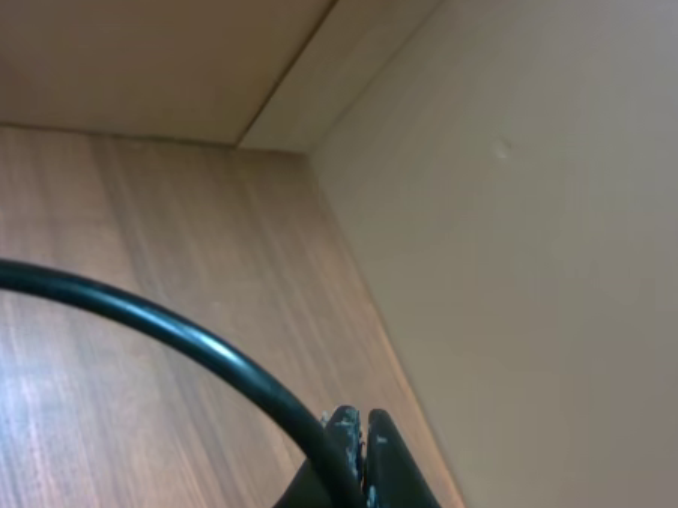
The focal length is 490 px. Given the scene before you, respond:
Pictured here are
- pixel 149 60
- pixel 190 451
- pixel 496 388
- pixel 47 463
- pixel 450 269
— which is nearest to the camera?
pixel 47 463

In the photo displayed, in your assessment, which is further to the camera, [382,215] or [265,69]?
[382,215]

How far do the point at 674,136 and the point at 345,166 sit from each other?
37.2 cm

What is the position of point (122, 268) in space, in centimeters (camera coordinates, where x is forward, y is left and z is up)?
(45.2, 19.5, -1.3)

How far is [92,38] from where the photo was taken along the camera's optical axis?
416mm

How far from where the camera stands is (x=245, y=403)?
44.9 cm

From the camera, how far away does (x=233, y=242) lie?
0.543 meters

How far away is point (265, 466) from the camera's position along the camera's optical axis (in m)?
0.429

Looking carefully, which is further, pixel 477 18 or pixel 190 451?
pixel 477 18

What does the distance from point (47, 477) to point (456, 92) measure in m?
0.484

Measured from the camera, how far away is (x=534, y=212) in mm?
453

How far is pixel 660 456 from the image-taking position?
0.386 m

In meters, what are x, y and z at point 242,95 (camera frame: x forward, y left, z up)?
(0.542, 0.105, 0.174)

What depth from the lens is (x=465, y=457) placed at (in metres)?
0.529

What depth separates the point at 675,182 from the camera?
36.6cm

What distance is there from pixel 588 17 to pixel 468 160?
0.163m

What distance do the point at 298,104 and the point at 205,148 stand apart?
12.3cm

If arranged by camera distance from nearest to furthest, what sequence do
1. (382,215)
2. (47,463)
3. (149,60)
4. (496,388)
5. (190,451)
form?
(47,463) → (190,451) → (149,60) → (496,388) → (382,215)

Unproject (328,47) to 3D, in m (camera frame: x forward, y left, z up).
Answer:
(0.517, 0.010, 0.218)

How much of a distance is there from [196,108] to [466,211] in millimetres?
310

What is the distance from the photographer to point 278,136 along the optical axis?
0.626 metres

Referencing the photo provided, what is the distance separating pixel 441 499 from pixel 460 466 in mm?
42

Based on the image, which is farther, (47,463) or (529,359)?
(529,359)
